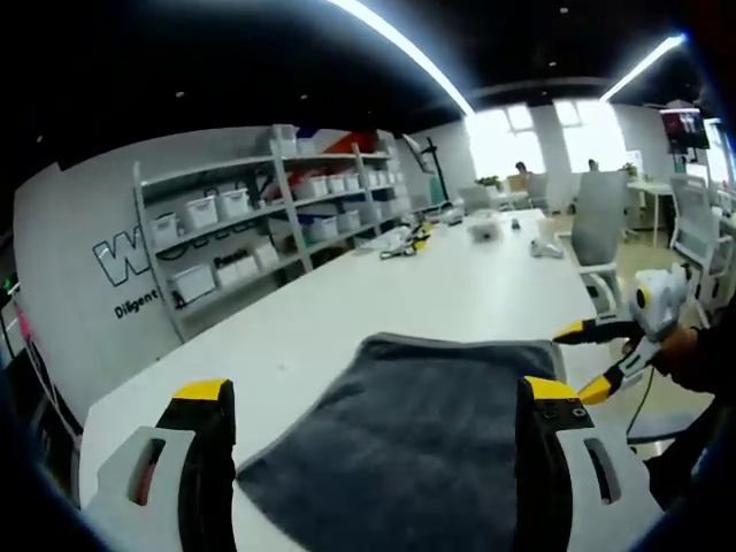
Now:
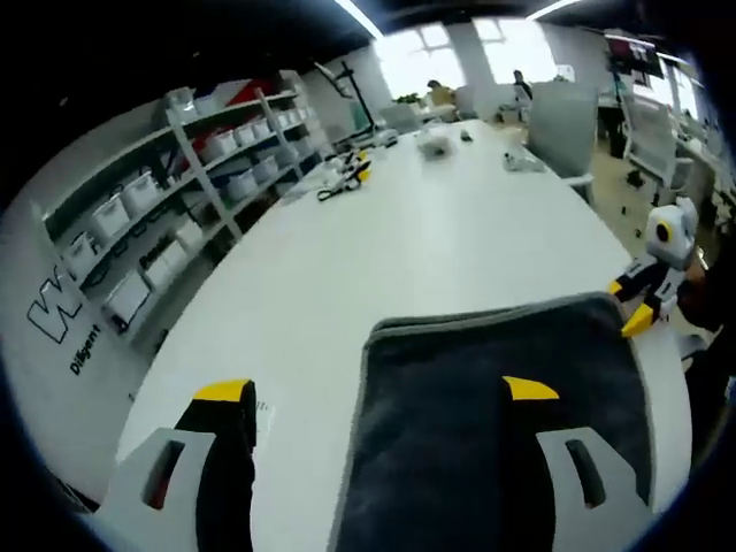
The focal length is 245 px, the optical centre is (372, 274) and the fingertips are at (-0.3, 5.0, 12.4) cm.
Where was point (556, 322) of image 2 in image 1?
[496, 356]
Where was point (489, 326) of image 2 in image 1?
[449, 348]
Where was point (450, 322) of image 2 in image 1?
[424, 341]
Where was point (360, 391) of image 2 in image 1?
[349, 364]
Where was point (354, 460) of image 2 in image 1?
[321, 401]
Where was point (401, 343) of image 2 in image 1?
[386, 346]
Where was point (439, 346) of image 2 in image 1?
[409, 354]
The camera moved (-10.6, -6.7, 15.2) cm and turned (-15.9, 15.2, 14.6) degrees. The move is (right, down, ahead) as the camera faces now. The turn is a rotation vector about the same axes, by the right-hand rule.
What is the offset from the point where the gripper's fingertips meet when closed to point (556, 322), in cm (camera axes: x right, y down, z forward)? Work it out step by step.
Same point in image 1: (496, 356)
Lens distortion: too large to triangulate
Depth ≈ 21.7 cm
Right of the camera ≈ 20.8 cm
Down from the camera ≈ 5.4 cm
From the fingertips = (right, down, depth) - fingertips = (20.8, 5.4, 21.7) - (-0.3, 5.0, 12.4) = (21.1, 0.4, 9.3) cm
Would closing now pinch that exact spot? no
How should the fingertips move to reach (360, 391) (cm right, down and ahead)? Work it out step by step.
Same point in image 1: (349, 364)
Lens distortion: small
Without the rotation = (349, 364) rotated by (15.9, -15.2, -14.6) degrees = (299, 306)
Disparity in y = 306 - 391 = -85 px
Pixels from centre = 306 - 274 = 32 px
Depth = (focal length · move down - pixels from centre · move ahead) / disparity = (245 · (-6.7) - 32 · 15.2) / (-85) = (-1641.5 - 486.4) / (-85) = -2127.9 / (-85) = 25.0 cm
Right of the camera ≈ -1.3 cm
Down from the camera ≈ 12.9 cm
From the fingertips = (right, down, depth) - fingertips = (-1.3, 12.9, 25.0) - (-0.3, 5.0, 12.4) = (-1.0, 7.9, 12.6) cm
Would closing now pinch that exact spot? no
